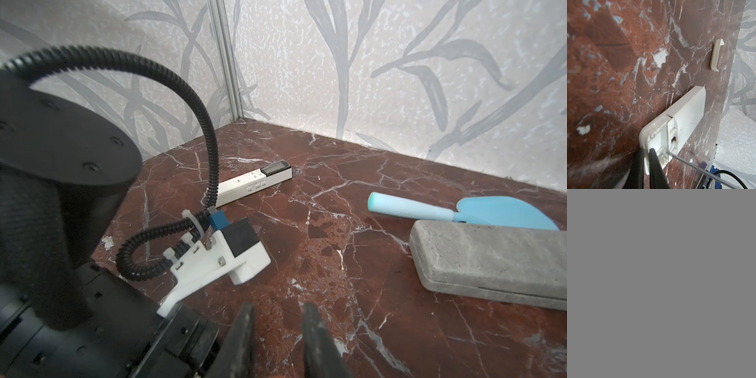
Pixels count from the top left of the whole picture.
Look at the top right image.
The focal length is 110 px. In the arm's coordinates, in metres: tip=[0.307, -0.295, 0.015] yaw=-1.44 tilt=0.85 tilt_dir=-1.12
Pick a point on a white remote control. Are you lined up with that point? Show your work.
White remote control: at (686, 114)
Going straight down, the gripper lands at: (645, 155)
Offset right in the picture ≈ 0.059 m
Offset up in the picture ≈ 0.020 m
Picture right, in the arm's axes = (cos(yaw), sin(yaw)) = (cos(-1.44), sin(-1.44)) = (0.130, -0.991)
Picture up, in the arm's axes = (-sin(yaw), cos(yaw)) = (0.991, 0.130)
Move = offset right * picture right + offset up * picture up = 0.059 * (0.130, -0.991) + 0.020 * (0.991, 0.130) = (0.027, -0.056) m
Target = tip + move = (0.307, -0.295) + (0.027, -0.056) = (0.334, -0.351) m
Length of the move = sqrt(0.027^2 + (-0.056)^2) = 0.062 m
Lined up (within 0.02 m)? 0.062 >= 0.02, so no
